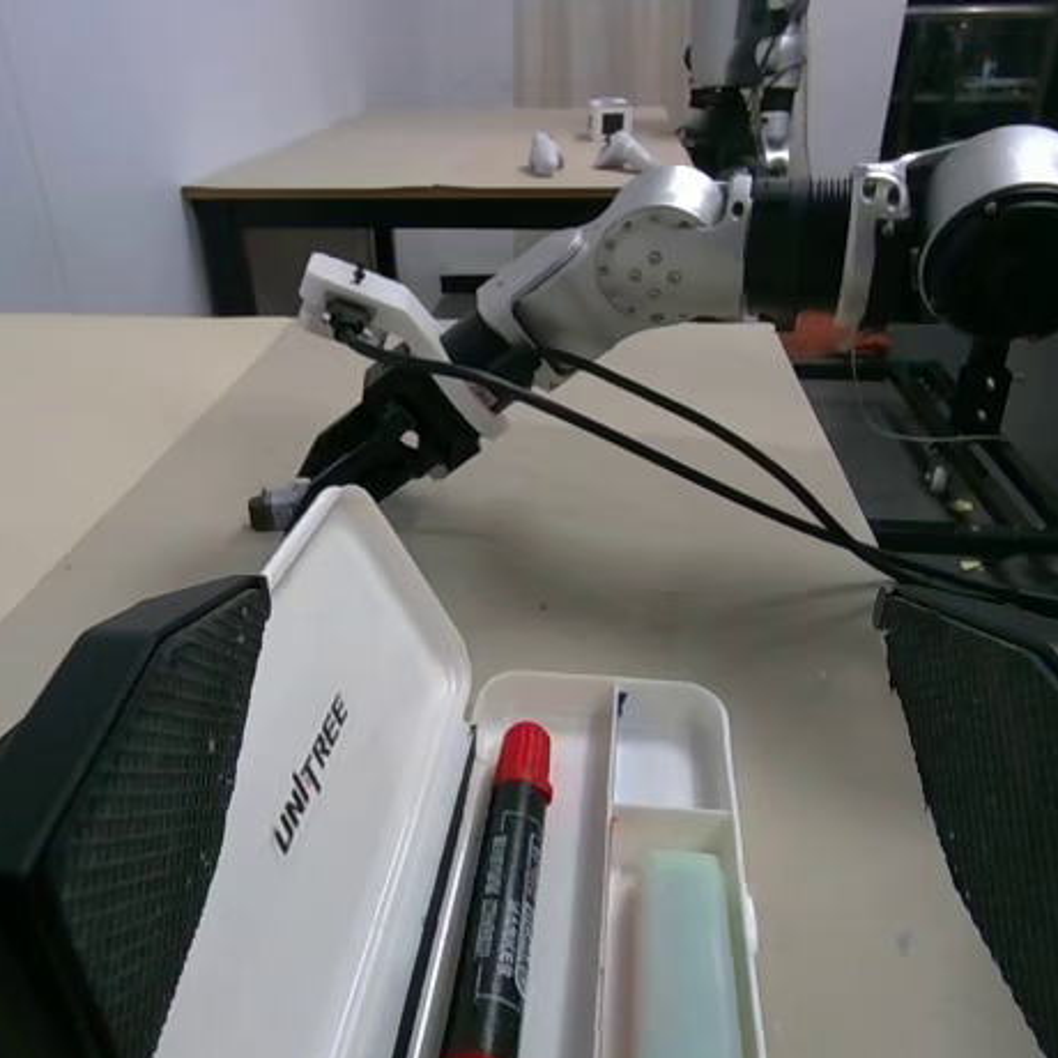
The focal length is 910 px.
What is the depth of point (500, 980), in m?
0.223
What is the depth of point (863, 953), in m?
0.239
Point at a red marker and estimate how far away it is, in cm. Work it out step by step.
Position in the image: (502, 900)
Edge pixels: (469, 910), (531, 918)
Size in the image = √((531 - 469)² + (918 - 910)²) = 63 px
Actual size ≈ 1.7 cm
Distance from the camera = focal length · actual size / size in the image = 910 · 1.7 / 63 = 24.6 cm
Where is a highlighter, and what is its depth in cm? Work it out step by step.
Position in the image: (695, 978)
Edge pixels: (640, 977), (734, 977)
Size in the image = 734 - 640 = 94 px
Actual size ≈ 2.4 cm
Distance from the camera = focal length · actual size / size in the image = 910 · 2.4 / 94 = 23.2 cm
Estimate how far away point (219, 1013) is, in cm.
17.5
